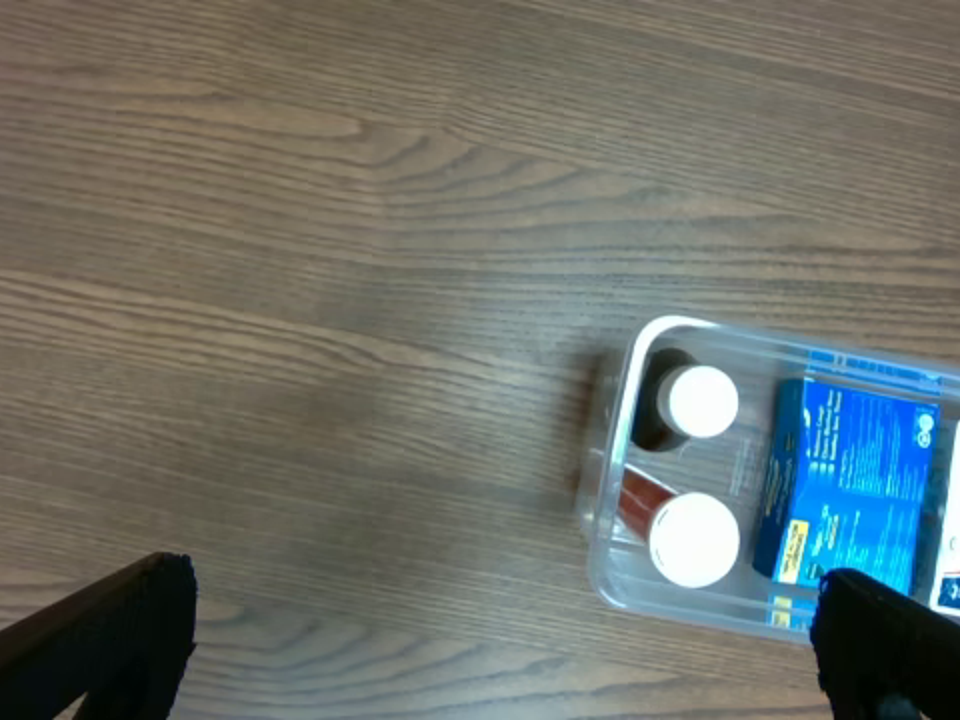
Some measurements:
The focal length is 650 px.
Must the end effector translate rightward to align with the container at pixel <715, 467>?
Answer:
Yep
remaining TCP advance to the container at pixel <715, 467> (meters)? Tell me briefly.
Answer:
Close to 0.248 m.
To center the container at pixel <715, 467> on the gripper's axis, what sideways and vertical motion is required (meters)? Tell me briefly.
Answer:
Move 0.126 m right and 0.153 m down.
